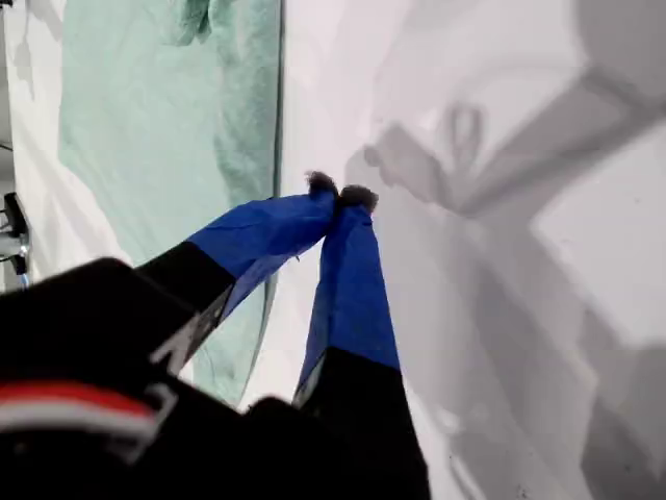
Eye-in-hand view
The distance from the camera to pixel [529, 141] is 0.13 metres.
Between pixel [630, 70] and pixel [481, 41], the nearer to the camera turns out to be pixel [630, 70].
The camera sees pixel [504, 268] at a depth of 0.15 metres.
